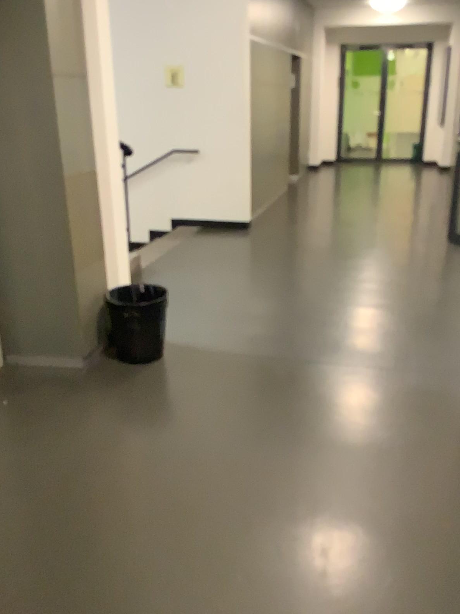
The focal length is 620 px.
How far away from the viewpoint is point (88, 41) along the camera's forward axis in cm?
324

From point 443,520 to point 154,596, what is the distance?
108 centimetres

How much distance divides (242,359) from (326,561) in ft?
5.60

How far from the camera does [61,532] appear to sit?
7.38ft

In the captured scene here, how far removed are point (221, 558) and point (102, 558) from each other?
41 centimetres

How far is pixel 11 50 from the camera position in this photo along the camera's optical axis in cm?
303

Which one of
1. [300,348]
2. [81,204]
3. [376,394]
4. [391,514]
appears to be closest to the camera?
[391,514]

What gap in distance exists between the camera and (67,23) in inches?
125

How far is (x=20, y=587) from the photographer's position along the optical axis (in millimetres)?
2003

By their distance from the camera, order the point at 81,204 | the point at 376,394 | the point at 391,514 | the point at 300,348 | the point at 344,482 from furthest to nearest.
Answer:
the point at 300,348, the point at 81,204, the point at 376,394, the point at 344,482, the point at 391,514

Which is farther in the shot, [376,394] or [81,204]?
[81,204]

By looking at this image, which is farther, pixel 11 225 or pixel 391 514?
pixel 11 225

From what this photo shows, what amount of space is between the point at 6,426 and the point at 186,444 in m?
0.89

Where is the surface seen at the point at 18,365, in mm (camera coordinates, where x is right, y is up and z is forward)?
(-1228, -339, 3604)

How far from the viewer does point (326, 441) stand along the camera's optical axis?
110 inches

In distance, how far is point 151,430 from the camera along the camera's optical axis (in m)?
2.93

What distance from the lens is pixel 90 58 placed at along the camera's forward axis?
3273 millimetres

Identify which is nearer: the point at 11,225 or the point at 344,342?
the point at 11,225

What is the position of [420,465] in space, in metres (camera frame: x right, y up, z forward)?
(0.81, -0.67, 2.60)

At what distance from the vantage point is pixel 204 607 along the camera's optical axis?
1.91 meters

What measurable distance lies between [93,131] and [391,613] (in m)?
2.72

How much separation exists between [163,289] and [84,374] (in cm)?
95

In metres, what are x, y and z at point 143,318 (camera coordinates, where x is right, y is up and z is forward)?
(-0.50, -0.07, 3.55)
